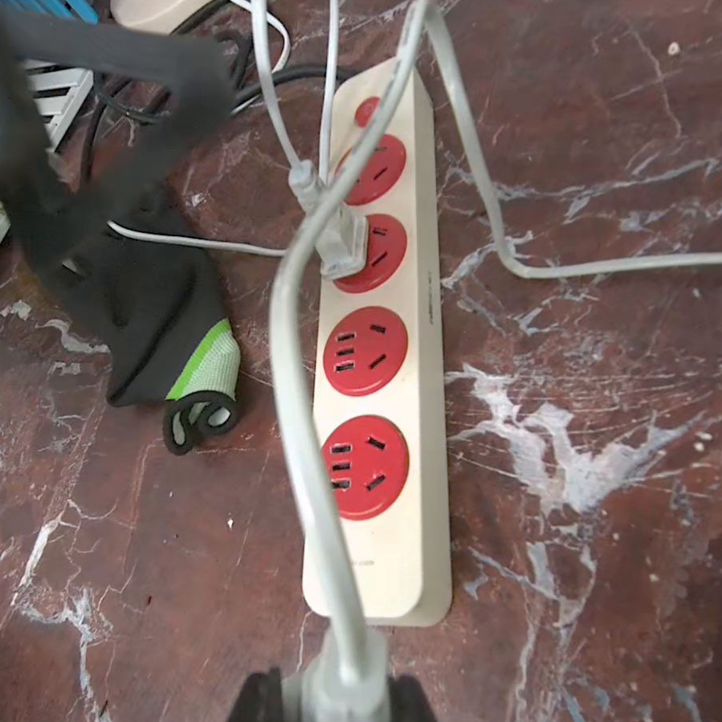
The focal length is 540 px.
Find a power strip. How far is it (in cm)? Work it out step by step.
Position in the image: (426, 368)
Opposite edges: (314, 355), (442, 350)
Apparent span = √((442 − 314)² + (355 − 350)²) = 128 px
True span ≈ 5.2 cm
Distance = focal length × true span / apparent span = 540 × 5.2 / 128 = 21.9 cm
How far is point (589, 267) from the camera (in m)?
0.21
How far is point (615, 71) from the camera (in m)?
0.24
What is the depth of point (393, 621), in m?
0.18
